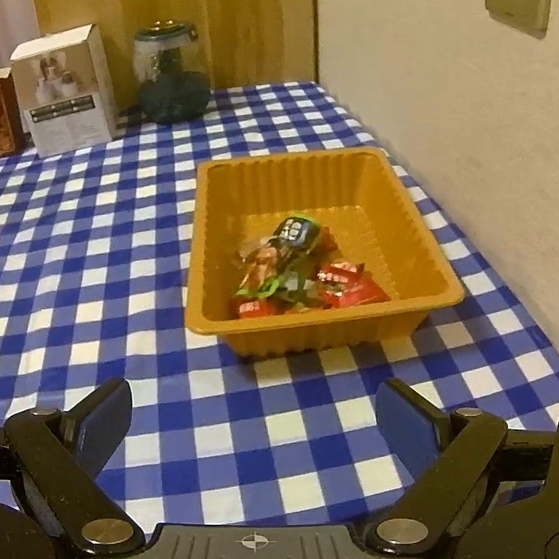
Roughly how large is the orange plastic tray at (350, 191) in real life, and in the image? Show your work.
Actual size ≈ 21.2 cm
Opposite edges: (191, 262), (434, 239)
Size in pixels = √((434 - 191)² + (262 - 239)²) = 244 px
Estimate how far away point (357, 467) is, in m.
0.33
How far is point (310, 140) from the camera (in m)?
0.73
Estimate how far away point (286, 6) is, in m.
0.84
